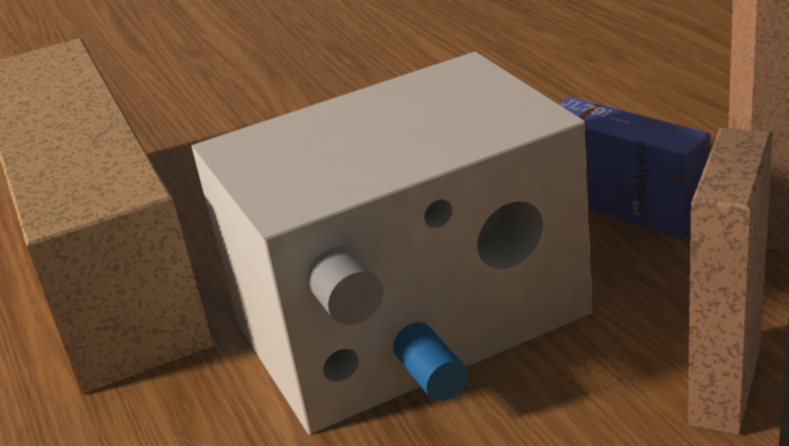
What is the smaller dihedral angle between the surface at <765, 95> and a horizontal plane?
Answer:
90°
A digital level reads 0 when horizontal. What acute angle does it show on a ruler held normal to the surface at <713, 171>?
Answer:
90°
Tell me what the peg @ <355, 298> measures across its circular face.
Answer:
1.5 cm
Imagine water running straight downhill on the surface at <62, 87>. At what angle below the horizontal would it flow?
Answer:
0°
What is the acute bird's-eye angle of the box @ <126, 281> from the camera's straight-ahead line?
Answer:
19°
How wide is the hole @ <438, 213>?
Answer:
0.9 cm
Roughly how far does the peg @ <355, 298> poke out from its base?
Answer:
1.4 cm
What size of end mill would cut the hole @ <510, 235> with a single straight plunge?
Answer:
2.2 cm
